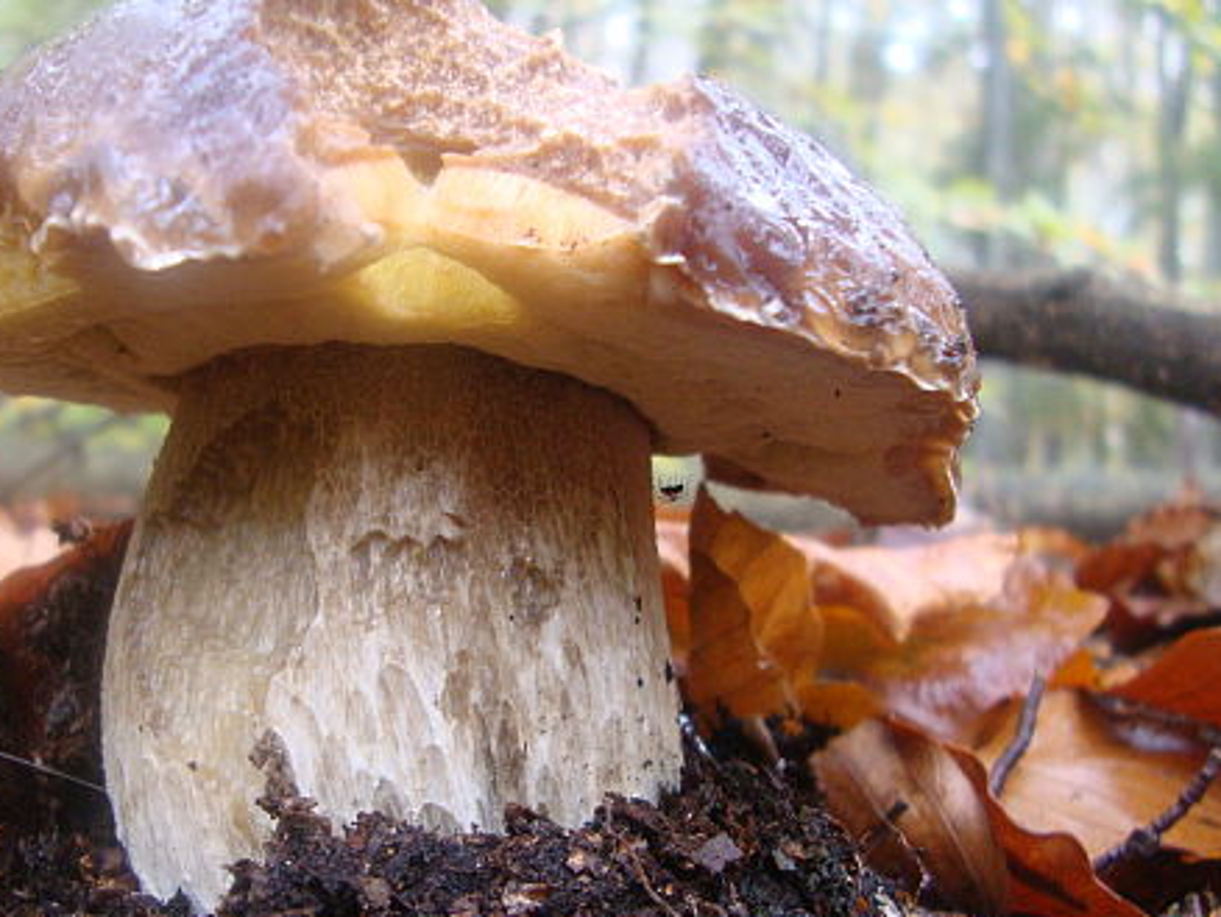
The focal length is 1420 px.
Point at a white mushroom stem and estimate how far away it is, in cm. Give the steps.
Location: (383, 603)
Edges: (104, 714), (645, 503)
Size in the image = sqrt((645 - 104)^2 + (714 - 503)^2) = 581 px
Physical size: about 7.3 cm
Depth = focal length * physical size / size in the image = 1420 * 7.3 / 581 = 17.8 cm
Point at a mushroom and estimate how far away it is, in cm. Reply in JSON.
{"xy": [402, 380], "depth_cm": 17.9}
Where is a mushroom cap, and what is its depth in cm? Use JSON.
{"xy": [419, 229], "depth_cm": 14.6}
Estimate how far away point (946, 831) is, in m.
0.20
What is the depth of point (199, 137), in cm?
14.3
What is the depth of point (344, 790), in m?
0.17
